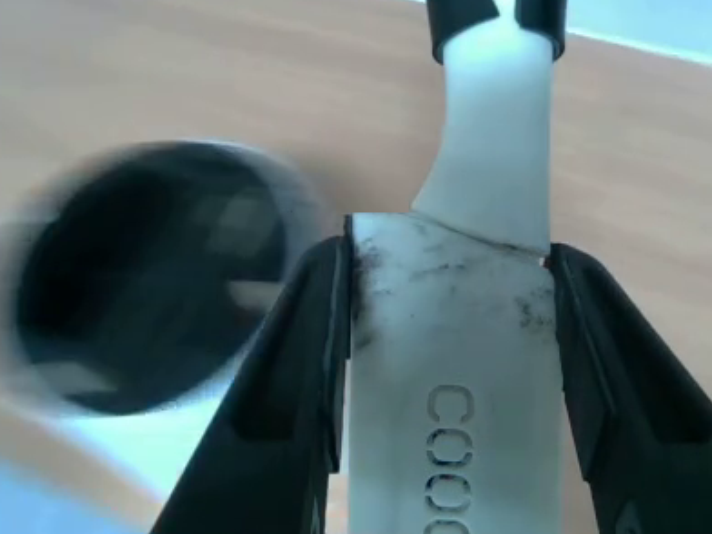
Looking at the knife near (453, 387) and the holder near (138, 296), what sits nearer the lens is the knife.
The additional distance from the camera to the point at (13, 182), beyond the point at (556, 287), is 0.501 m.
The point at (133, 309) has a depth from the camera of 0.292 m.
